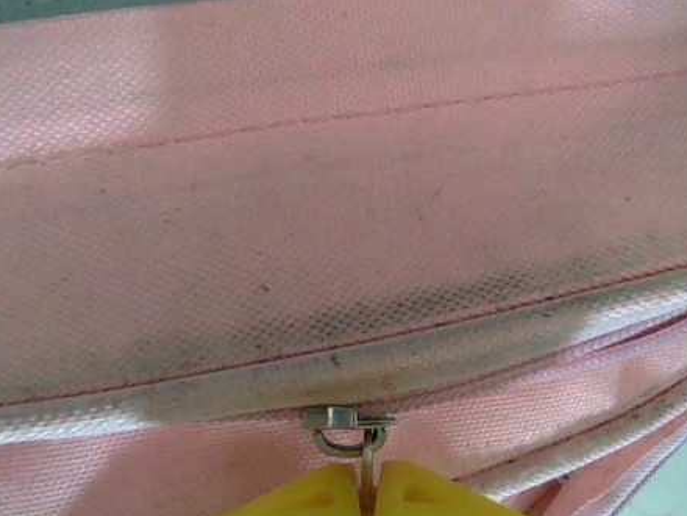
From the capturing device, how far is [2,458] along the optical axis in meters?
0.091

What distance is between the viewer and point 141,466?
0.096 m

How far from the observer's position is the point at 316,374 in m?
0.087

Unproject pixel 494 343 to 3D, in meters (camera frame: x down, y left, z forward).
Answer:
(0.013, -0.022, 0.091)

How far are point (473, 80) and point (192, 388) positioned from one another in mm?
68

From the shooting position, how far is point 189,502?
0.327 feet

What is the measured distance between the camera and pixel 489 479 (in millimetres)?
104

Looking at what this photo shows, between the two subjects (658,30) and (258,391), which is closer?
(258,391)

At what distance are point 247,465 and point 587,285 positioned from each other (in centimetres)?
6.1

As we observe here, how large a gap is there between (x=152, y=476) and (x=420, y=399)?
44 mm

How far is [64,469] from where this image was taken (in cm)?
9.4

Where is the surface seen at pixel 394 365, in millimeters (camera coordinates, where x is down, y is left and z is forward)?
(15, -7, 88)

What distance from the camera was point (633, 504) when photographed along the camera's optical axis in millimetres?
250

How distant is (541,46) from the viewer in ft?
0.354

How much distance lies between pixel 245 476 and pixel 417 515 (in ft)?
0.121

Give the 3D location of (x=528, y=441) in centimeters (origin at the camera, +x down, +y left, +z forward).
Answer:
(3.2, -3.2, 10.5)

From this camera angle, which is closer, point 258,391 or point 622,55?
point 258,391

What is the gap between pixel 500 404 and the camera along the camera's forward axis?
101mm
